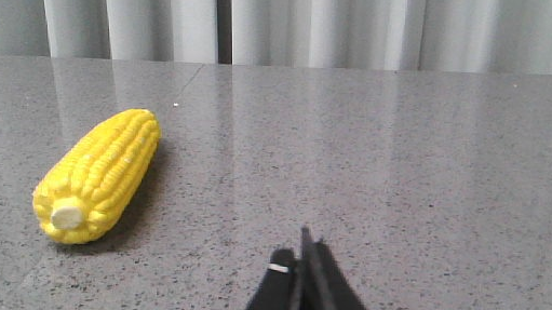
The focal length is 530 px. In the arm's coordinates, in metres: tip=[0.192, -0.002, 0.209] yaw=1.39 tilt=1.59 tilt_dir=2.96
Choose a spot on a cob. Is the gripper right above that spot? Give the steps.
Cob: at (84, 192)
Going straight down, the gripper lands: below the picture
Gap right in the picture ≈ -0.120 m
Gap up in the picture ≈ 0.166 m
Picture right, in the arm's axes = (cos(yaw), sin(yaw)) = (cos(1.39), sin(1.39)) = (0.180, 0.984)
Picture up, in the arm's axes = (-sin(yaw), cos(yaw)) = (-0.984, 0.180)
Move = gap right × picture right + gap up × picture up = -0.120 × (0.180, 0.984) + 0.166 × (-0.984, 0.180) = (-0.185, -0.088) m
Goal = tip + move = (0.192, -0.002) + (-0.185, -0.088) = (0.007, -0.090) m
Distance to move = √((-0.185)² + (-0.088)²) = 0.205 m
Lined up (within 0.02 m)? 0.205 ≥ 0.02, so no
